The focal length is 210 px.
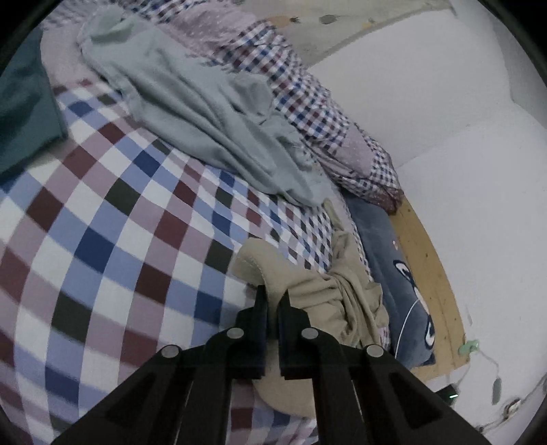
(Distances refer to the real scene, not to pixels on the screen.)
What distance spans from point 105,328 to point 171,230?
9.8 centimetres

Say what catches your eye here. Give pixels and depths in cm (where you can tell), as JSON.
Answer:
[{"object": "pale grey-green garment", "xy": [205, 113], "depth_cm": 24.6}, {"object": "crumpled beige cotton garment", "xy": [328, 301]}, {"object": "checked bedsheet", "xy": [113, 219], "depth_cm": 12.3}]

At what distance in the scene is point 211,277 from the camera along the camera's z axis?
0.580 ft

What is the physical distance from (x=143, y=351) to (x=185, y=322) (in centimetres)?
4.2

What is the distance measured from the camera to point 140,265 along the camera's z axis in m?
0.13

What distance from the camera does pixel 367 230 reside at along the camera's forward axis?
1.03 m

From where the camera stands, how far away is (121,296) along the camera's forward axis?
109 millimetres

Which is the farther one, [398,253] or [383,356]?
[398,253]

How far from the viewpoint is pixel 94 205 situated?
11.2cm

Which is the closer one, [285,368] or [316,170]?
[285,368]

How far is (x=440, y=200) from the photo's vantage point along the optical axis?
110.0cm

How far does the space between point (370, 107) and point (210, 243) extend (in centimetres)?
145.0

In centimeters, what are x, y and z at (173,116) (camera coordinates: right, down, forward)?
(-12.2, -15.4, 21.7)

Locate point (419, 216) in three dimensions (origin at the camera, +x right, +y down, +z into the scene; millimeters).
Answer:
(1039, -142, 1182)

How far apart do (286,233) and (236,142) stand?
16.8 centimetres

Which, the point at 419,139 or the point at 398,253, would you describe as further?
the point at 419,139

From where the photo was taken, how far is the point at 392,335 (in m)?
0.65

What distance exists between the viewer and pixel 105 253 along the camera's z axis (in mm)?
110
